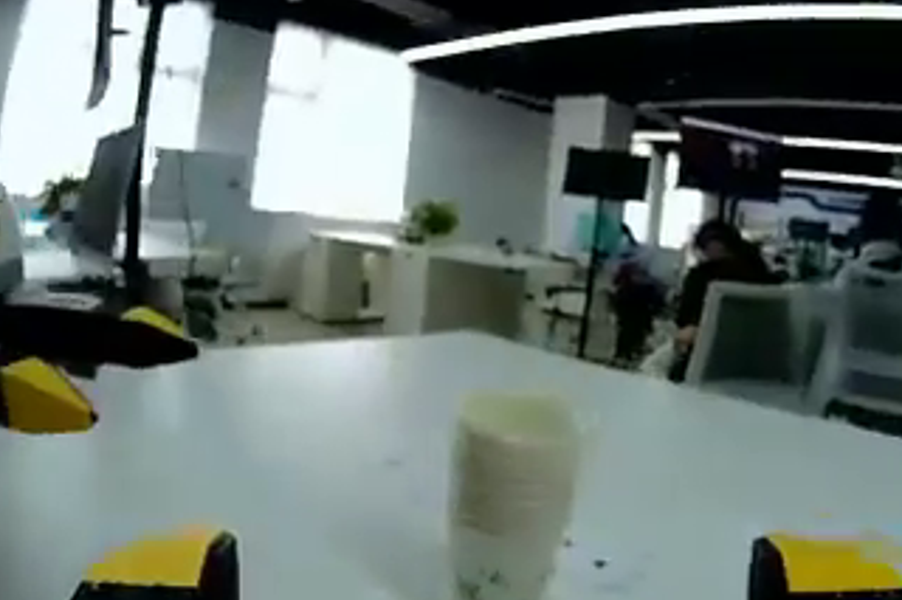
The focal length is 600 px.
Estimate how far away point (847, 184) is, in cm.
553.6
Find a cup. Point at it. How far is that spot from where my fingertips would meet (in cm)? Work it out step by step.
Where the fingertips would meet: at (529, 522), depth: about 12.8 cm
Cup: at (514, 483), depth: about 30.9 cm
Forward = object depth - fingertip depth = 30.9 - 12.8 = 18.1 cm
Right of the fingertips: about 0.7 cm
Down from the fingertips: about 5.5 cm
Distance = sqrt(forward^2 + right^2 + down^2) = sqrt(18.1^2 + 0.7^2 + 5.5^2) = 18.9 cm
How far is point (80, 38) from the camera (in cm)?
377.8
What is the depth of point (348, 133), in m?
5.65
